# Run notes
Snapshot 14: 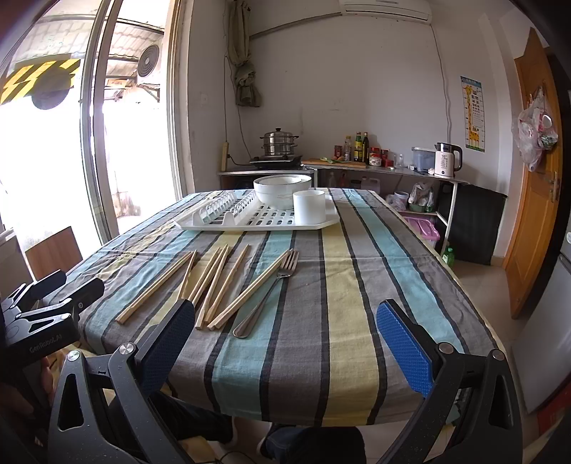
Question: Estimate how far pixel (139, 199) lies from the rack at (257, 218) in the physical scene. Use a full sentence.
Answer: The 3D distance between the rack at (257, 218) and pixel (139, 199) comes to 3104 millimetres.

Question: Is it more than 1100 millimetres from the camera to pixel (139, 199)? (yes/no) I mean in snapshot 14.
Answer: Yes.

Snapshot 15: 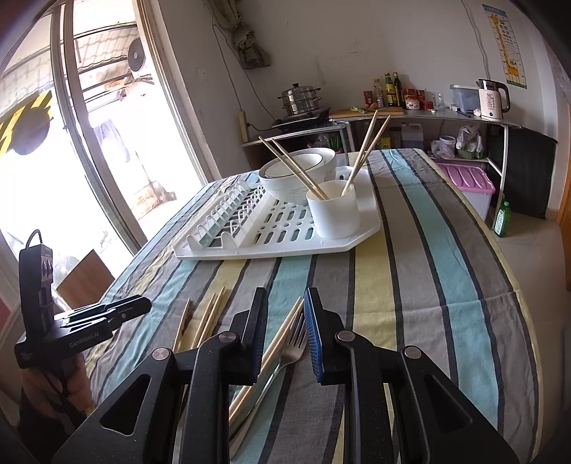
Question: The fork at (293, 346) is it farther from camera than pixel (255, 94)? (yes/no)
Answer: No.

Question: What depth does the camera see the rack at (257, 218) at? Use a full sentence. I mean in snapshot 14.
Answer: The range from the camera to the rack at (257, 218) is 510 millimetres.

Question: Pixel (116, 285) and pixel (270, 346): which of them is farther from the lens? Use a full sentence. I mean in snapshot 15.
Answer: Given pixel (116, 285) and pixel (270, 346), the farther one from the lens is pixel (116, 285).

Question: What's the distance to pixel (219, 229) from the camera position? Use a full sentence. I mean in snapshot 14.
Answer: The camera is separated from pixel (219, 229) by 443 millimetres.

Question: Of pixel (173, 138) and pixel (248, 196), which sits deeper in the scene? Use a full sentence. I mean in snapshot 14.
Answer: From the camera's viewpoint, the farther of pixel (173, 138) and pixel (248, 196) is pixel (173, 138).

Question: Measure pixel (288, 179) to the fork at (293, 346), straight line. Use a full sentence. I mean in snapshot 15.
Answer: In the real scene, pixel (288, 179) and the fork at (293, 346) are separated by 255 millimetres, point to point.

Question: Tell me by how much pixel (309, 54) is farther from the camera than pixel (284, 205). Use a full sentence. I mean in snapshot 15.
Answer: The depth gap between pixel (284, 205) and the farther pixel (309, 54) is 760 millimetres.

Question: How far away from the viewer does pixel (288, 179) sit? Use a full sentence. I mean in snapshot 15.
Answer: The depth of pixel (288, 179) is 352 millimetres.

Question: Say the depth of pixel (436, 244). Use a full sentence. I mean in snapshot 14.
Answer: The z-distance from the camera to pixel (436, 244) is 1341 millimetres.

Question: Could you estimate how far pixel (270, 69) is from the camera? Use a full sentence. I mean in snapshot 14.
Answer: By my estimate, pixel (270, 69) is 1542 millimetres from the camera.

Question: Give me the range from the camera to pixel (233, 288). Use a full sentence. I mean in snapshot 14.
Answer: The range from the camera to pixel (233, 288) is 280 millimetres.

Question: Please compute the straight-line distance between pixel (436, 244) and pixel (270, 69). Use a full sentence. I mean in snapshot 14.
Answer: Going straight from pixel (436, 244) to pixel (270, 69) covers 2018 millimetres.

